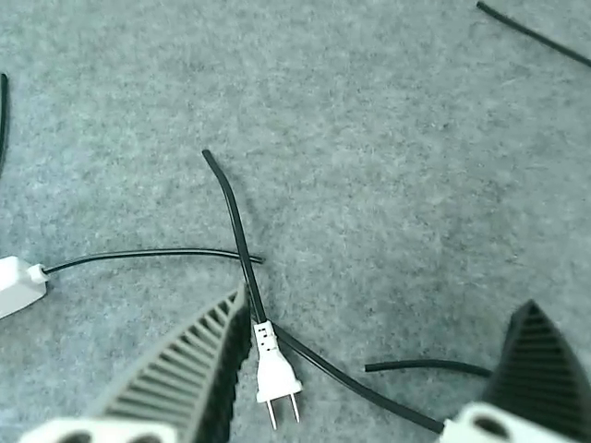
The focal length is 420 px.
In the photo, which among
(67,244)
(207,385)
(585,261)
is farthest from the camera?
(67,244)

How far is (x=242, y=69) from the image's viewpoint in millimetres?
295

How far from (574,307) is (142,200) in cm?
25.9

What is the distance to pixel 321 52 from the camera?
11.65 inches

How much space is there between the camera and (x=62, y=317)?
24.3cm

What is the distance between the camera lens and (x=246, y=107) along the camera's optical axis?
28.4cm

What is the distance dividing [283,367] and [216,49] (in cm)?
22.4

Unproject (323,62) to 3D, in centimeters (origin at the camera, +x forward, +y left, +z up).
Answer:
(29.3, -2.1, 11.2)

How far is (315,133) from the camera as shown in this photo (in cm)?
27.4

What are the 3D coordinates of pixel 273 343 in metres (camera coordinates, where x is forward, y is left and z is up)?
(0.220, 0.010, -0.064)

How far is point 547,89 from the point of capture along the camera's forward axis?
0.904 ft

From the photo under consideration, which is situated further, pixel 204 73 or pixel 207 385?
pixel 204 73

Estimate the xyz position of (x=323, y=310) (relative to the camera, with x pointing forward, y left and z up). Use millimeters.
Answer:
(235, -17, -50)

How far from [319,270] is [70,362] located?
14.9cm

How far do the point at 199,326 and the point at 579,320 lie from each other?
0.714ft

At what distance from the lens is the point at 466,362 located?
0.222 metres

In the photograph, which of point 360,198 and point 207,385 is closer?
point 207,385

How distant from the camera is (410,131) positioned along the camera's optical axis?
27.0 cm

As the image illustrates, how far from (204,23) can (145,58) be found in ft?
0.167

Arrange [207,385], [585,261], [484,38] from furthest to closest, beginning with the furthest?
[484,38], [585,261], [207,385]

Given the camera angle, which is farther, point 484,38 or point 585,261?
point 484,38

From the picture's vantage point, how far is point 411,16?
0.302m

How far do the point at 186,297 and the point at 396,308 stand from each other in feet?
0.393
